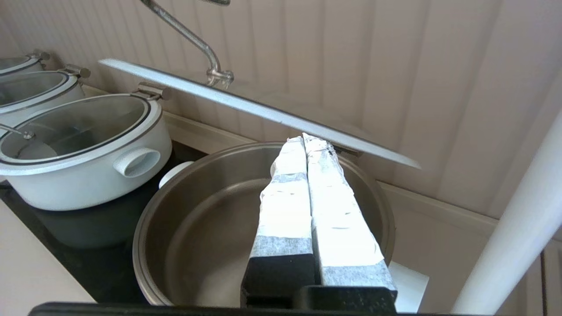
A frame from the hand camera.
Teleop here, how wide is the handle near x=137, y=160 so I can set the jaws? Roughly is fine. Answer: 5 cm
